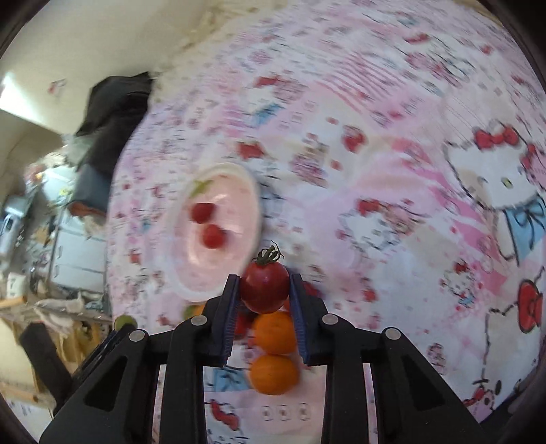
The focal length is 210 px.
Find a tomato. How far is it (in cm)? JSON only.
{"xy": [201, 211], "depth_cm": 29.9}
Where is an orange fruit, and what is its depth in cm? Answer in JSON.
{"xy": [273, 375], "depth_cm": 14.5}
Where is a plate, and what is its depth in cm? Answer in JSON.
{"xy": [198, 270], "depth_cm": 29.2}
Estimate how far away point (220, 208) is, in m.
0.303
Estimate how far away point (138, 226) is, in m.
0.412
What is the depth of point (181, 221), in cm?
33.5
